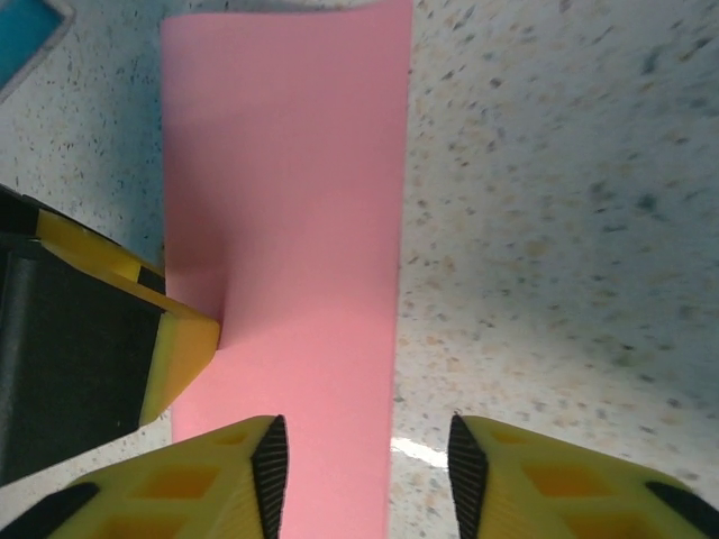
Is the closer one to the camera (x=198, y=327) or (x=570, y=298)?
(x=570, y=298)

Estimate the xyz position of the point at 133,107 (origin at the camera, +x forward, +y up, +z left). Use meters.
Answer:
(0.197, 0.075, 0.103)

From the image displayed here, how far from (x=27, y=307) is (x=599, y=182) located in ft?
0.46

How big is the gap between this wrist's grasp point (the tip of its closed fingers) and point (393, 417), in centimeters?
5.1

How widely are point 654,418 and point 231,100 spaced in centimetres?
16.7

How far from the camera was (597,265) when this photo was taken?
0.11m

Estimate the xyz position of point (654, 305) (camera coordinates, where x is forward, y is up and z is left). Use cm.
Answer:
(10.3, -0.8, -6.9)

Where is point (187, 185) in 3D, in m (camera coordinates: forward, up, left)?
(0.181, 0.036, 0.072)

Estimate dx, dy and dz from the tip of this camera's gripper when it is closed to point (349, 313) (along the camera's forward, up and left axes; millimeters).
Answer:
(53, 21, 5)

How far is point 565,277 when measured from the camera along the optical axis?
0.11 metres

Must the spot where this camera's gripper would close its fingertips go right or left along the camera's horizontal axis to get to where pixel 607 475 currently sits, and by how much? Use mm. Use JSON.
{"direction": "right", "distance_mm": 35}

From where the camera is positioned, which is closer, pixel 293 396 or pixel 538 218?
pixel 538 218

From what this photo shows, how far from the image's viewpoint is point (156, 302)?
12.6cm

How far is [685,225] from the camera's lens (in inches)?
3.87

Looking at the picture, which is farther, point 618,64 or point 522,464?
point 618,64

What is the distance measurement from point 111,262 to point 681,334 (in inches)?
7.37

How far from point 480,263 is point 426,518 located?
0.273 feet

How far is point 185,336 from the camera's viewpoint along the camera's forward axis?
13.4 cm

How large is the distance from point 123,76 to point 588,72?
19.3 cm

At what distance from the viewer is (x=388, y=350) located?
14.1cm

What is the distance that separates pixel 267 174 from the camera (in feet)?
0.52

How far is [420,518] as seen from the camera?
14.0 centimetres

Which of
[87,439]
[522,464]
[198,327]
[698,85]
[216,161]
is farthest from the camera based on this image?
[216,161]

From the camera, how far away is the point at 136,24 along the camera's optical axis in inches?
7.50

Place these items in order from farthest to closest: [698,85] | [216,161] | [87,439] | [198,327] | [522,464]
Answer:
[216,161] → [198,327] → [87,439] → [698,85] → [522,464]

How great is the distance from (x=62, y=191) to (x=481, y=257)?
0.747 feet

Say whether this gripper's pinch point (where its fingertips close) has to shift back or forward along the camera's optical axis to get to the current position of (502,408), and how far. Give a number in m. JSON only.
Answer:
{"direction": "forward", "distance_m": 0.030}
